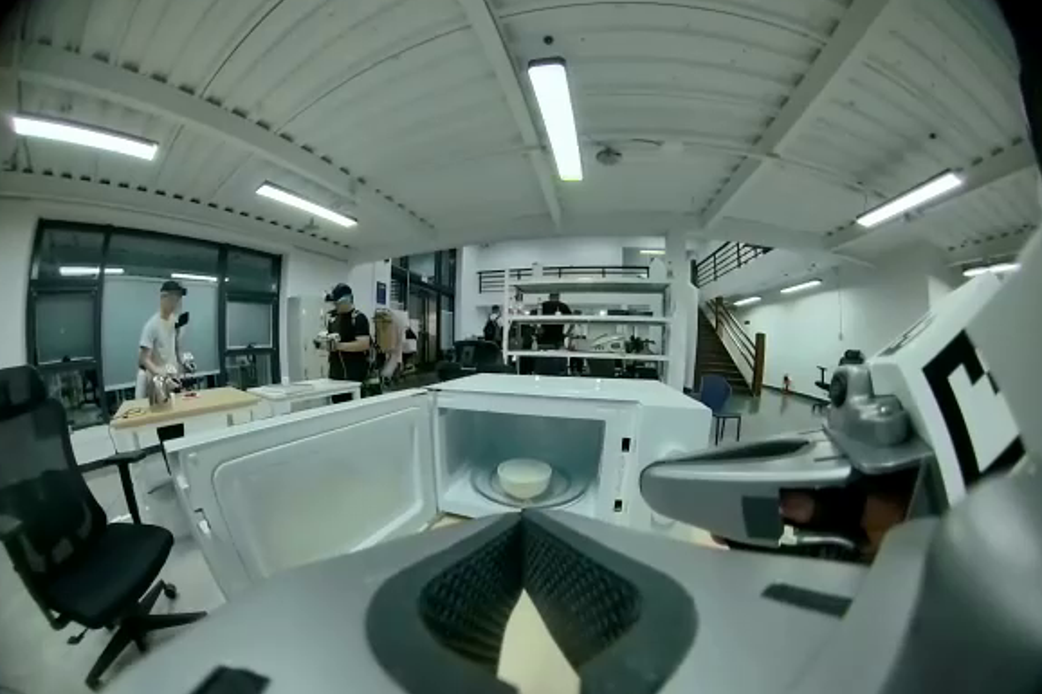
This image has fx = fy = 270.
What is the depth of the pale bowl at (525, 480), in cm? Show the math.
Physical size ≈ 9.7 cm
Edge pixels: (496, 480), (550, 480)
Size in pixels = 550 - 496 = 54 px
Depth = focal length * physical size / size in pixels = 270 * 9.7 / 54 = 48.5 cm
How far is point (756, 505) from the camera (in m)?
0.081
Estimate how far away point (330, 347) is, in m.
2.186
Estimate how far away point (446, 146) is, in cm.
198.7
